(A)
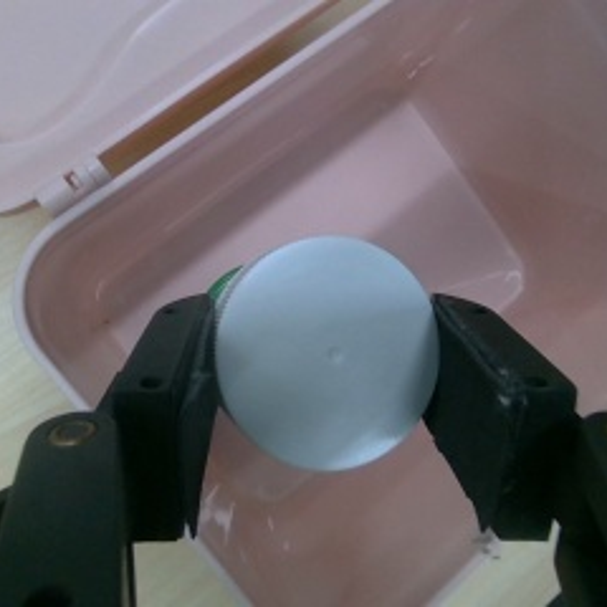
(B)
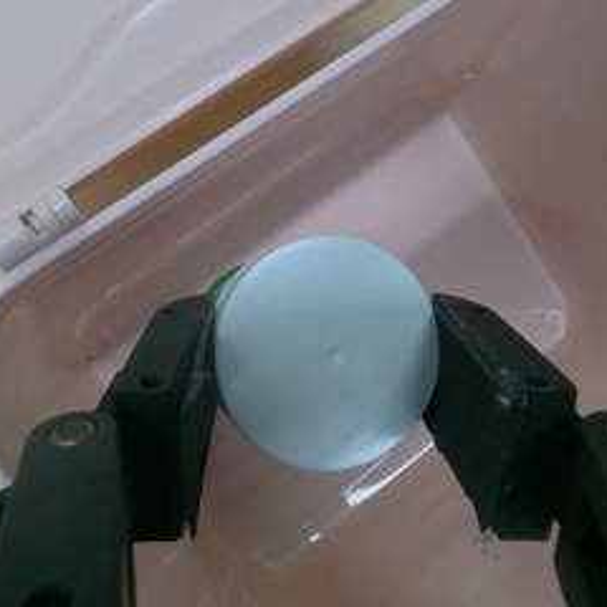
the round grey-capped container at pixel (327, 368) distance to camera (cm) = 9.3
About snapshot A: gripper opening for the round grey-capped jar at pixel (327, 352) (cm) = 3.8
